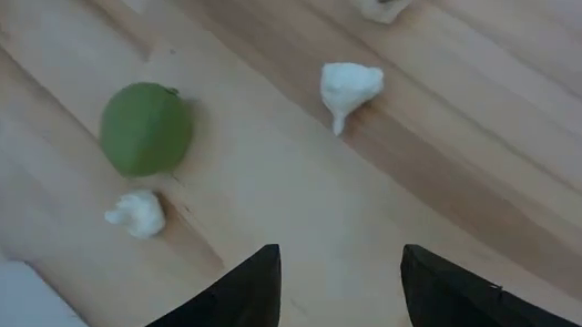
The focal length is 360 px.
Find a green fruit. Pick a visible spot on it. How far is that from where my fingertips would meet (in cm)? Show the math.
Where the fingertips would meet: at (346, 259), depth ≈ 10.9 cm
Green fruit: at (146, 124), depth ≈ 21.3 cm
Forward = object depth - fingertip depth = 21.3 - 10.9 = 10.4 cm
Right of the fingertips ≈ -10.8 cm
Down from the fingertips ≈ -6.2 cm
Distance = sqrt(forward^2 + right^2 + down^2) = sqrt(10.4^2 + (-10.8)^2 + (-6.2)^2) = 16.2 cm
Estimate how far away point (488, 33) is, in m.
0.189
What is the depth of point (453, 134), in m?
0.195
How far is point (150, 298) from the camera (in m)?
0.257
